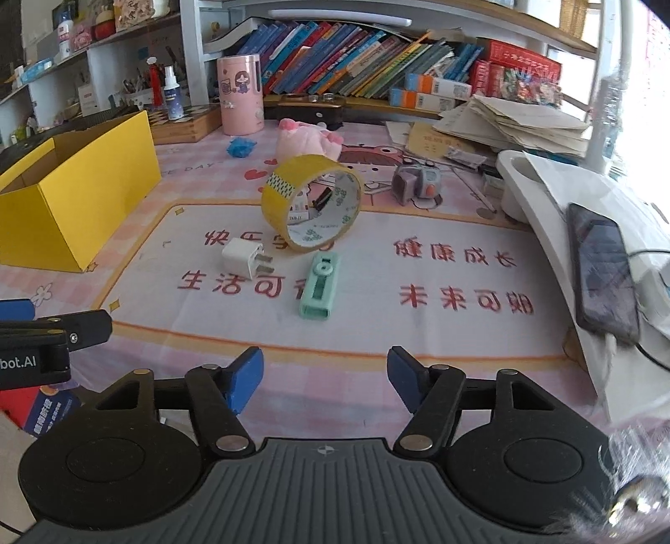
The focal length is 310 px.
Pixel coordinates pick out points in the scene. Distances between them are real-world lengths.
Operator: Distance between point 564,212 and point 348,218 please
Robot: The actual distance between point 564,212 and point 348,218 is close to 24.2 cm.
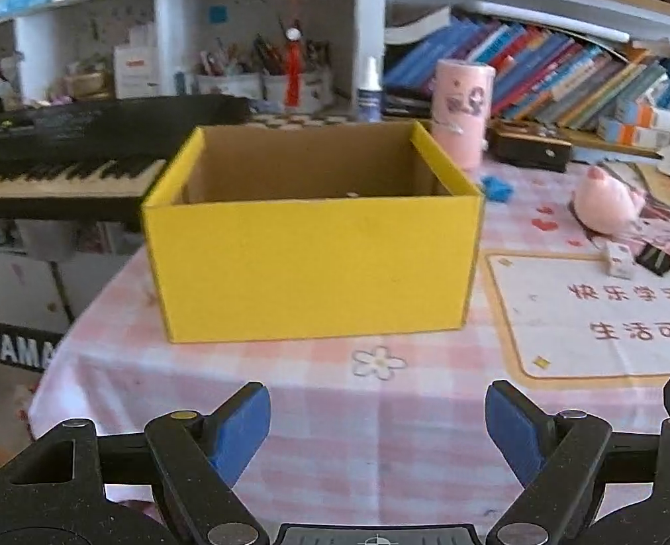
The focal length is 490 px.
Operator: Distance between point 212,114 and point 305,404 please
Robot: The actual distance between point 212,114 and point 305,404 is close to 61.7 cm.
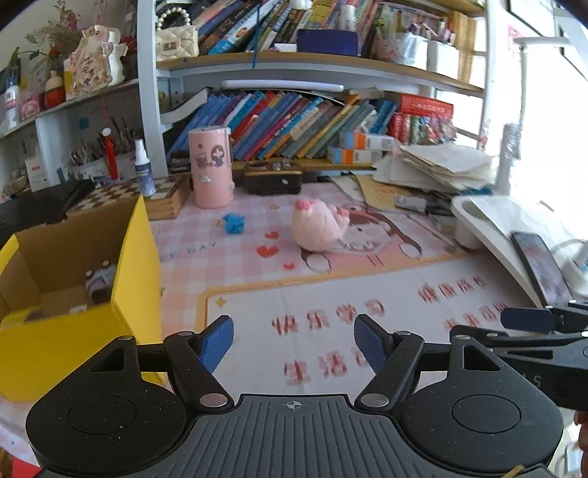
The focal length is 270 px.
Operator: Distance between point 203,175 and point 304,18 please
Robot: The actual distance between point 203,175 and point 304,18 is close to 48.9 cm.
